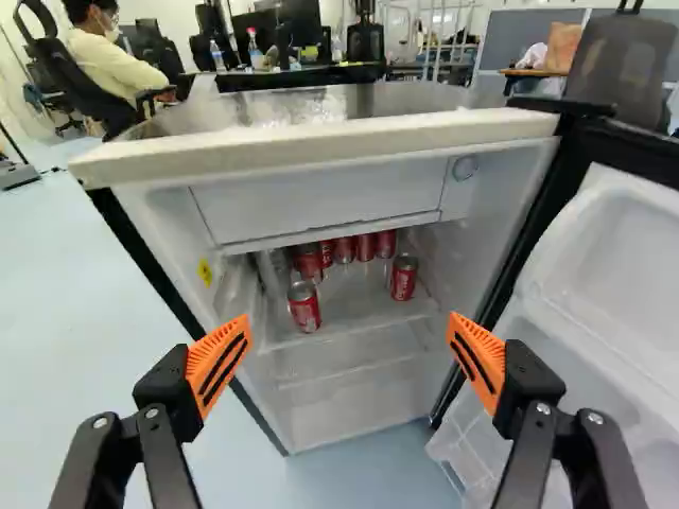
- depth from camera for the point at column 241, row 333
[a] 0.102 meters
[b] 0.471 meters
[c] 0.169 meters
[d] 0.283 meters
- c
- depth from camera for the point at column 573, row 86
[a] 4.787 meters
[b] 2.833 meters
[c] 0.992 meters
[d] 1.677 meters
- c
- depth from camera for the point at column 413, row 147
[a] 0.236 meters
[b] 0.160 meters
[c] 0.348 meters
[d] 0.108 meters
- a
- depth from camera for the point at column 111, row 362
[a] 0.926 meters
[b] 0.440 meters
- a
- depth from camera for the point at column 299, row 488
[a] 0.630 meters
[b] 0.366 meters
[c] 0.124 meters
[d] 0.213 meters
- a
